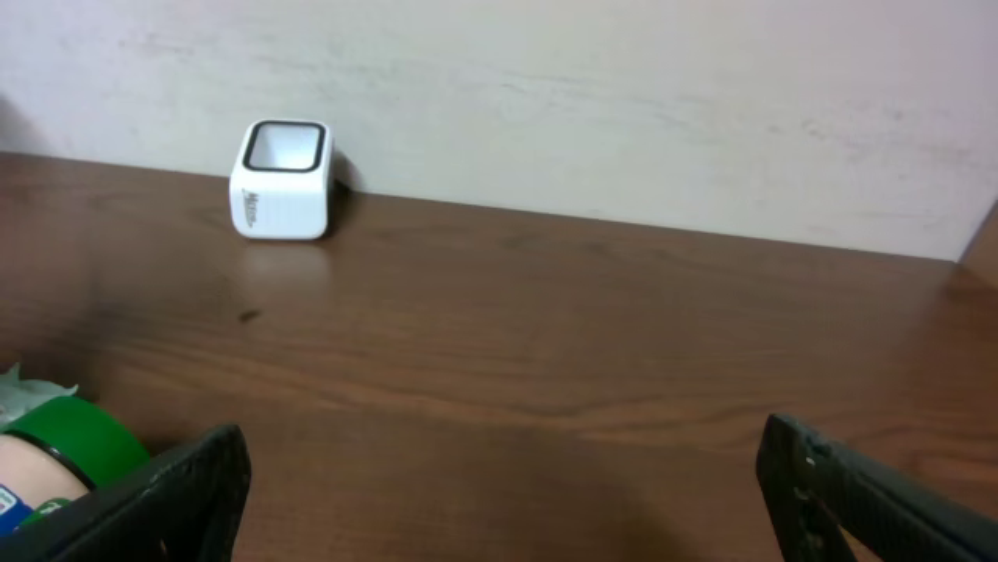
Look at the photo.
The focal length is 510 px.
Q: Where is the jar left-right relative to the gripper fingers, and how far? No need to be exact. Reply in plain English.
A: Looks like 174 millimetres left.
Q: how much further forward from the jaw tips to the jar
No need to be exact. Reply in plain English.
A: That'd be 84 millimetres.
